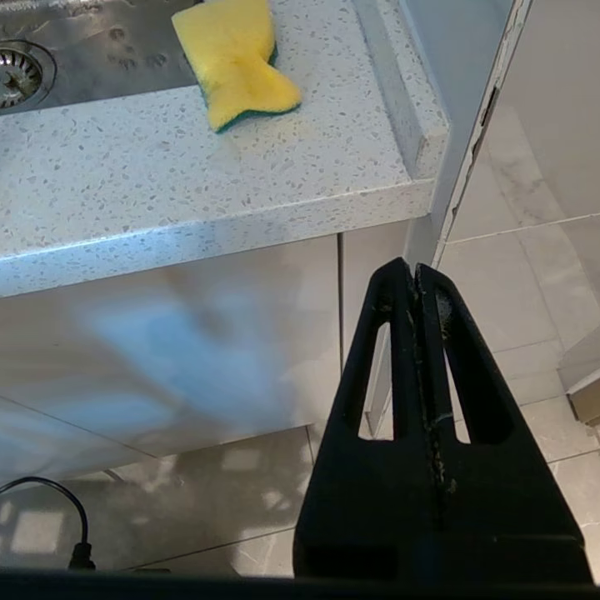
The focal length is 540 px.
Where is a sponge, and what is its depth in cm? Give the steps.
Pixel: (222, 27)
Opposite edges: (195, 74), (274, 46)
Span in pixels = √((274 − 195)² + (74 − 46)²) = 84 px
Physical span ≈ 5.4 cm
Distance = focal length × physical span / span in pixels = 540 × 5.4 / 84 = 34.7 cm
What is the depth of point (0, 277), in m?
0.313
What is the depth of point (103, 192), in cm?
31.0
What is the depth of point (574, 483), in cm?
100.7
